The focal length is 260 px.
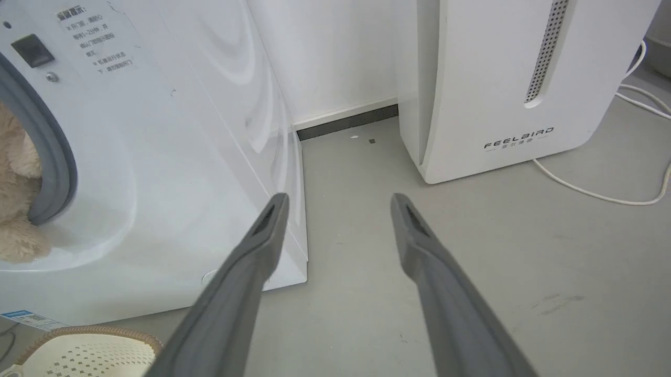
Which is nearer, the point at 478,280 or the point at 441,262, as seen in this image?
the point at 441,262

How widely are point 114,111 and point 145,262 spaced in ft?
0.858

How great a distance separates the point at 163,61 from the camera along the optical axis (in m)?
0.208

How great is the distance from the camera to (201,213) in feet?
1.059

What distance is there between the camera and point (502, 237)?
0.489 m

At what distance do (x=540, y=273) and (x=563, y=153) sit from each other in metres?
0.328

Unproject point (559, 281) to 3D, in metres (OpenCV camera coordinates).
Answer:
(0.372, 0.159, 0.412)

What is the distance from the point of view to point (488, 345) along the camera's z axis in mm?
57

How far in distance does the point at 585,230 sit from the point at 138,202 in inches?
28.03

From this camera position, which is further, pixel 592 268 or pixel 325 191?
pixel 325 191

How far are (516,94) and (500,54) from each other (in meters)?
0.093

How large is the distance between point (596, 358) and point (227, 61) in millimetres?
661

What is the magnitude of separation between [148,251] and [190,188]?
0.506ft

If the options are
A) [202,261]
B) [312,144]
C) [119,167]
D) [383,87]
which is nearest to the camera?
[119,167]

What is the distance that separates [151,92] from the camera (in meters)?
0.214

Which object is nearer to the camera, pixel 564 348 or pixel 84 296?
pixel 564 348

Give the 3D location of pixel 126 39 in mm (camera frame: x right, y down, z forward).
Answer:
(-155, -110, 186)

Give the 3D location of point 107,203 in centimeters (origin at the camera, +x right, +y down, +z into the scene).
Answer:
(-28.7, 2.2, 31.9)

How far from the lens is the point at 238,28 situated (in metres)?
0.460

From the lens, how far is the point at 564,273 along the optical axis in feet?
1.373

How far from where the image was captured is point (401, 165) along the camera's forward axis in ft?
2.274

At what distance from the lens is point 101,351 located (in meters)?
0.374

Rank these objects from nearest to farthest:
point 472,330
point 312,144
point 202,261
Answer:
point 472,330 < point 202,261 < point 312,144
